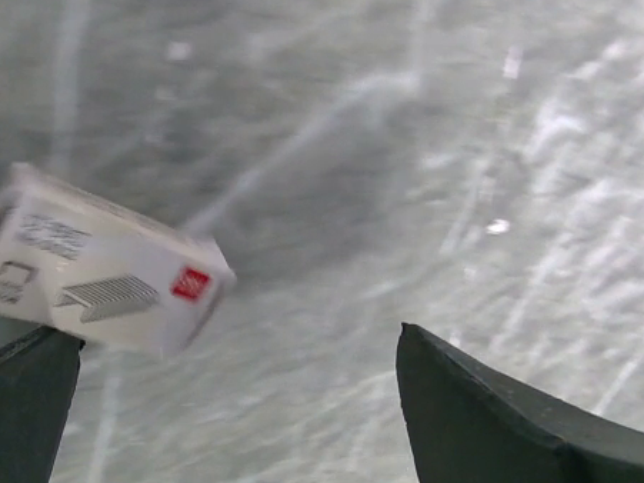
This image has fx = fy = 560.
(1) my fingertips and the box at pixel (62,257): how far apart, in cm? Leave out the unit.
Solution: 5.0
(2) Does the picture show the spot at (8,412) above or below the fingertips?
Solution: below
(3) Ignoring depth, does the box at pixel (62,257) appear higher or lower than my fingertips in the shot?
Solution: higher
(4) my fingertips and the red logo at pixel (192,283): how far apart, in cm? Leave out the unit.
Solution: 2.1
